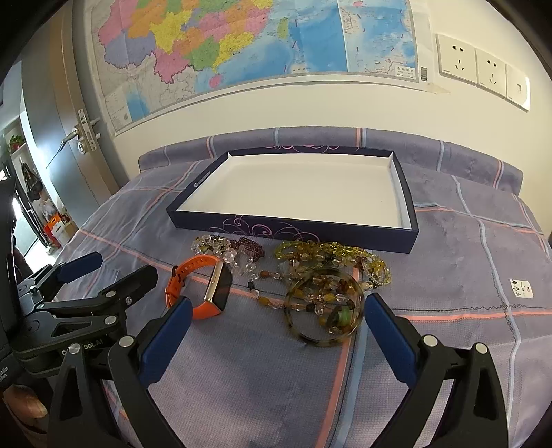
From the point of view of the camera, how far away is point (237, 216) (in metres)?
0.217

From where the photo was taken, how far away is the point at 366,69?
262mm

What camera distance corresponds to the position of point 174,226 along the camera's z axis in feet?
0.915

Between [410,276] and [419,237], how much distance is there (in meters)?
0.058

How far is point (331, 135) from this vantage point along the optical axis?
36.0 centimetres

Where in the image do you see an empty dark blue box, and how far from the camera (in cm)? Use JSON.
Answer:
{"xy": [296, 231], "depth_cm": 20.7}

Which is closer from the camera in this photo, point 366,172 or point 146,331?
point 146,331

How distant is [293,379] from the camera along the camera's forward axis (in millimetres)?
123

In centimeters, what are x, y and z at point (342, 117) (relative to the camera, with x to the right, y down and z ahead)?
(12.4, -23.3, 34.5)

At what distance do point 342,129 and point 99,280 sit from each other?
0.483 meters

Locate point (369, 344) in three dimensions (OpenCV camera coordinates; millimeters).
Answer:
(68, 78, 131)

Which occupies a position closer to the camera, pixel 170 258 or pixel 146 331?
pixel 146 331

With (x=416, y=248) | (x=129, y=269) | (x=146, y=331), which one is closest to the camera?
(x=146, y=331)

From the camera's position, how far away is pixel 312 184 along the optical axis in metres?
0.289

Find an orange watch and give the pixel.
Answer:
(207,286)

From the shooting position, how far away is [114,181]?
57.1cm

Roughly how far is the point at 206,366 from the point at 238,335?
38mm

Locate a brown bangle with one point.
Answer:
(324, 306)

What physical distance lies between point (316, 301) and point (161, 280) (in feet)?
0.550

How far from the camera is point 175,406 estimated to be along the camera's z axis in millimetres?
111
